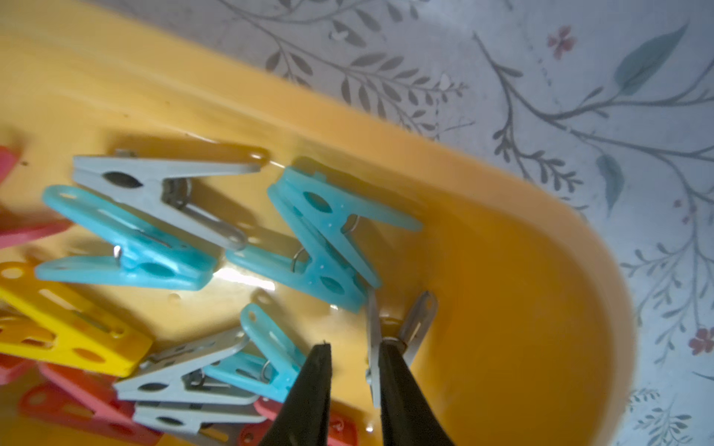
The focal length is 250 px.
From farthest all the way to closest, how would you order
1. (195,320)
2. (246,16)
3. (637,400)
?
(637,400) > (195,320) > (246,16)

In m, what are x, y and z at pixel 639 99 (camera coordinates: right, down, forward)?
(0.121, -0.047, 0.105)

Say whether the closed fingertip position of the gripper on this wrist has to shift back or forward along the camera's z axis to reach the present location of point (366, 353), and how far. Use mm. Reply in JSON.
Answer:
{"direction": "forward", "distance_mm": 25}

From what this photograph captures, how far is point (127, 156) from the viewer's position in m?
0.08

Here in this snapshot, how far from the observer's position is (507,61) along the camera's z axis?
0.317 ft

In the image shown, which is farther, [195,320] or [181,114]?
[195,320]

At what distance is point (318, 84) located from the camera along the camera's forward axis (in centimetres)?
9.3

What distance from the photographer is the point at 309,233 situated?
0.09 metres

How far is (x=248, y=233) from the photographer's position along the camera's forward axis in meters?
0.10

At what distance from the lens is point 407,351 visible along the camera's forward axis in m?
0.11

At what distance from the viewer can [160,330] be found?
4.28 inches

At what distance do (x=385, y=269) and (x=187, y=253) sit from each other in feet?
0.26

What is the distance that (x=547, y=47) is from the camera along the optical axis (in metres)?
0.10

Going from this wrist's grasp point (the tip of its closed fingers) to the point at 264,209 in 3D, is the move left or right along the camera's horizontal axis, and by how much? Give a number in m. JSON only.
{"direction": "left", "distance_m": 0.036}

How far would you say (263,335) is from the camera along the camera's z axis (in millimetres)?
102

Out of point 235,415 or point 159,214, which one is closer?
point 159,214

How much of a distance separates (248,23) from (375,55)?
45 millimetres

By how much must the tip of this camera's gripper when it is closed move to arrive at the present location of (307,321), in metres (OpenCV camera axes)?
(-0.022, -0.007, 0.019)

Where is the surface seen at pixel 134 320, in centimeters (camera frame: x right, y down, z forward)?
(-9.4, 4.1, 10.6)

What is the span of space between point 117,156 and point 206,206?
30 millimetres

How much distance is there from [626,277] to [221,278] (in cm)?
19.7

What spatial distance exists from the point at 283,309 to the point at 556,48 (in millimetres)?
150

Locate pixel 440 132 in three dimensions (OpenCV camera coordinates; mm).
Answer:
(35, -33, 101)

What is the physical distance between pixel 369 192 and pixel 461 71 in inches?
2.21

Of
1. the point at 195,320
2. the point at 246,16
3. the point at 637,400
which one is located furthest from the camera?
the point at 637,400

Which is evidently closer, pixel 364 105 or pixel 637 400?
pixel 364 105

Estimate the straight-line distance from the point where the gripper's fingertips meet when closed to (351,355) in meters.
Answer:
0.03
